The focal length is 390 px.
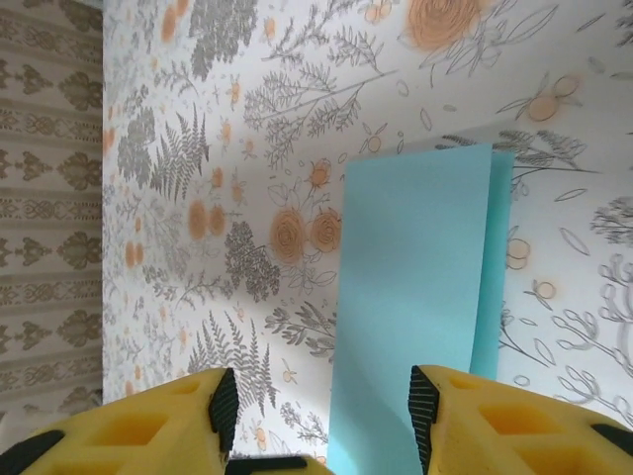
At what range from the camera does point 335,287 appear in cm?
24.9

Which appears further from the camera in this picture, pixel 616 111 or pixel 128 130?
pixel 128 130

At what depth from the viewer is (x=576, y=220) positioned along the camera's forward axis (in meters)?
0.152

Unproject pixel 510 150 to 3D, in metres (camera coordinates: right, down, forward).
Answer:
(0.085, -0.038, 0.170)

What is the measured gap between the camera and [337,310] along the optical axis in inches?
9.75

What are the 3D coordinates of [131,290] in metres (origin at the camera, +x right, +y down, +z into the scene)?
(-0.268, 0.076, 0.547)

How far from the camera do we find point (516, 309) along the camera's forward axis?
16.9cm

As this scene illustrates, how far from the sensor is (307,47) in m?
0.268

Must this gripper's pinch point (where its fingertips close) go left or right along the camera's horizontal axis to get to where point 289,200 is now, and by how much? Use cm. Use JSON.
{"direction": "left", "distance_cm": 2.3}

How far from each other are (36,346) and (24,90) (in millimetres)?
428

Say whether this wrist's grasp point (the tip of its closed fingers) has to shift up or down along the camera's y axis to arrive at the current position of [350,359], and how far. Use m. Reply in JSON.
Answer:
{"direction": "down", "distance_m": 0.039}

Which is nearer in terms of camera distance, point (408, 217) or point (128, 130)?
point (408, 217)

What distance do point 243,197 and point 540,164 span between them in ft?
0.752

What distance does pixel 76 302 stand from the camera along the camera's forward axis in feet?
2.258

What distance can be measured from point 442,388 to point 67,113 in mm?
796

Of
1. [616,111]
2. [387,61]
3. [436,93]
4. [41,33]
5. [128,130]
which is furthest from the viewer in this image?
[41,33]

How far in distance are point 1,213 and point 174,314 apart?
40.9 centimetres

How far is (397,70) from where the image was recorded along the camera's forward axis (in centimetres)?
21.4

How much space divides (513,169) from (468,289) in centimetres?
5.7

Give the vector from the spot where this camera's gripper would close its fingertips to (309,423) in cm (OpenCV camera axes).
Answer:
(-0.9, 9.5, 17.7)

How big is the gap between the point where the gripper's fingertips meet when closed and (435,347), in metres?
0.112

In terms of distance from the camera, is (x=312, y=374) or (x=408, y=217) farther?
(x=312, y=374)

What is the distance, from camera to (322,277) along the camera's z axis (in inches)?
10.19

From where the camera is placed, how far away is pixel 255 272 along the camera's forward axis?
31.7 centimetres

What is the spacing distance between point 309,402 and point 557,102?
230 millimetres

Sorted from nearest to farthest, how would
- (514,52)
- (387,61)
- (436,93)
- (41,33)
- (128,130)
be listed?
(514,52) → (436,93) → (387,61) → (128,130) → (41,33)

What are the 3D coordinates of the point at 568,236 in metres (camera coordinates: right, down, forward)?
(0.100, 0.000, 0.154)
